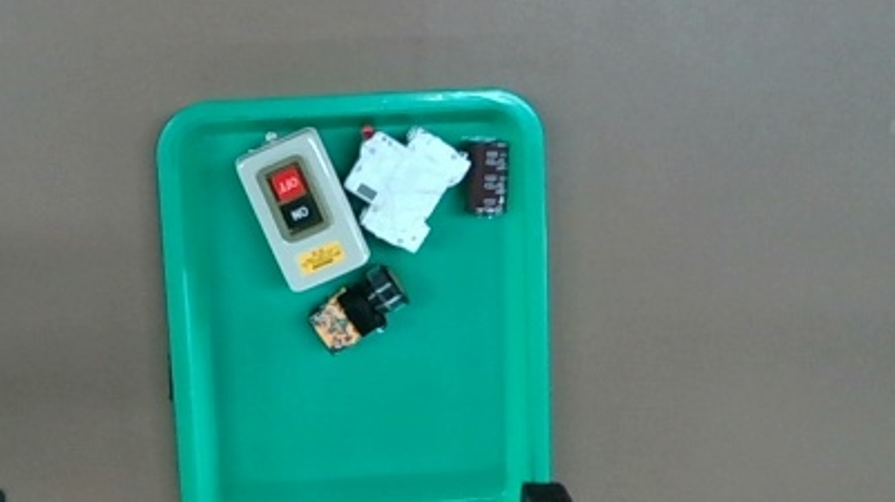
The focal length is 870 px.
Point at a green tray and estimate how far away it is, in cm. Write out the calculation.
Location: (398, 445)
Edges: (171, 335), (545, 315)
Apparent size = sqrt((545 - 171)^2 + (335 - 315)^2) = 375 px
Real size: about 26.4 cm
Depth = focal length * real size / apparent size = 870 * 26.4 / 375 = 61.2 cm
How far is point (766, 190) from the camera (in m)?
0.62
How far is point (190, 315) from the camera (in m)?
0.61
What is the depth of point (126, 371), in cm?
63.2
